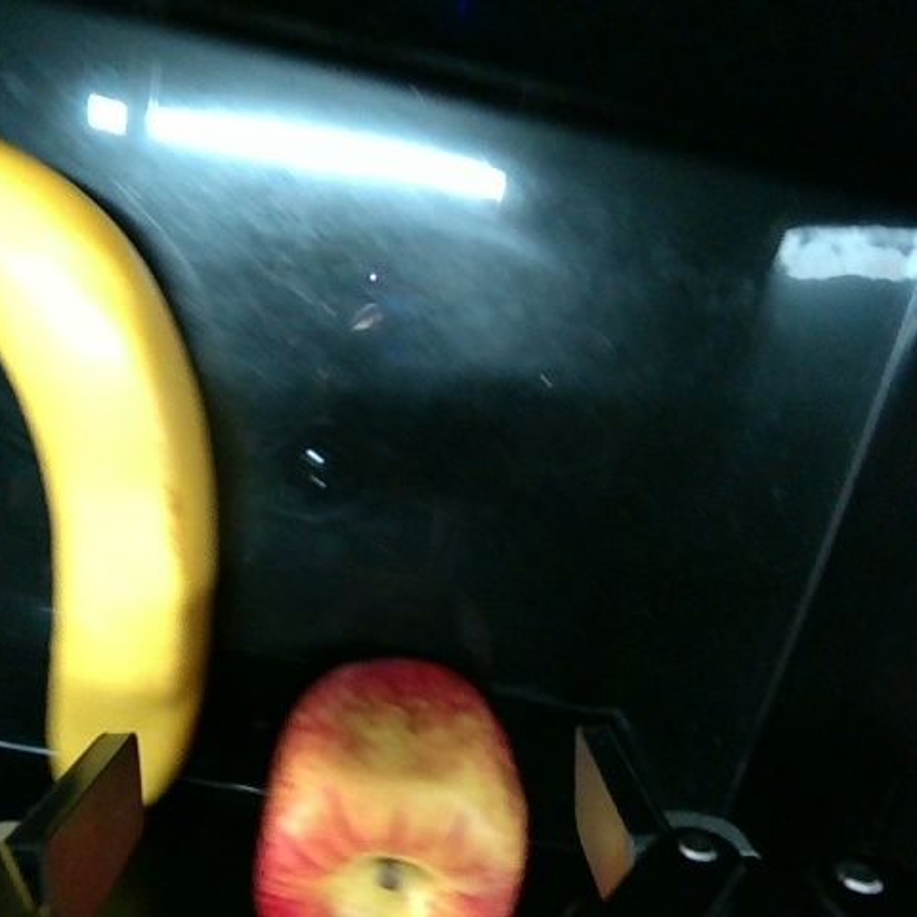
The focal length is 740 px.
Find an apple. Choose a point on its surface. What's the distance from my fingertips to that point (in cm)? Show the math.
Where the fingertips would meet: at (362, 746), depth: about 16.4 cm
Apple: at (396, 803), depth: about 16.7 cm
Ahead = object depth - fingertip depth = 16.7 - 16.4 = 0.3 cm
Right of the fingertips: about 0.7 cm
Down from the fingertips: about 1.4 cm
Distance = sqrt(ahead^2 + right^2 + down^2) = sqrt(0.3^2 + 0.7^2 + 1.4^2) = 1.6 cm
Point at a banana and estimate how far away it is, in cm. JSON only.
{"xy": [31, 258], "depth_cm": 16.4}
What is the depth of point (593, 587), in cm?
22.1
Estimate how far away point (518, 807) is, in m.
0.181
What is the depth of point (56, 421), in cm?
17.0
